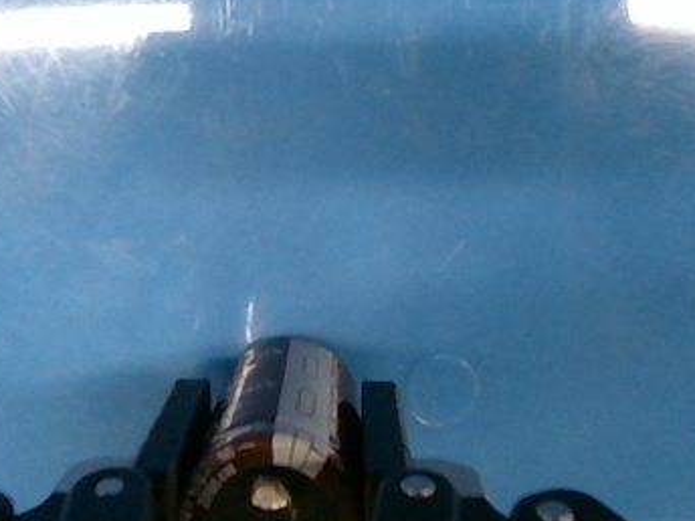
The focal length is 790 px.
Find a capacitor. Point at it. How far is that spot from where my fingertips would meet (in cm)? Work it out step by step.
Where the fingertips would meet: pixel (282, 456), depth: about 16.4 cm
Capacitor: pixel (273, 499), depth: about 12.5 cm
Ahead = object depth - fingertip depth = 12.5 - 16.4 = -3.9 cm
Right of the fingertips: about 0.1 cm
Down from the fingertips: about -0.8 cm
Distance = sqrt(ahead^2 + right^2 + down^2) = sqrt((-3.9)^2 + 0.1^2 + (-0.8)^2) = 4.0 cm
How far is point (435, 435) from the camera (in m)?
0.174
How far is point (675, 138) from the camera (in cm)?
16.8
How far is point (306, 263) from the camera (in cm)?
16.7
